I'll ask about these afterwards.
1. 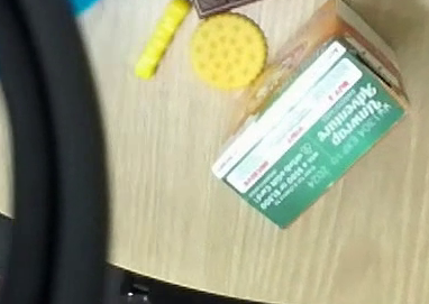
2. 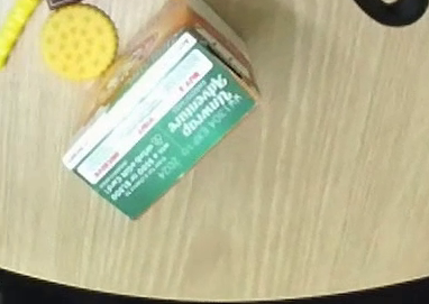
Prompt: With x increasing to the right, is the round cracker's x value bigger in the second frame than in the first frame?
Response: no

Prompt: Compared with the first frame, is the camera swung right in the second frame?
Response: yes

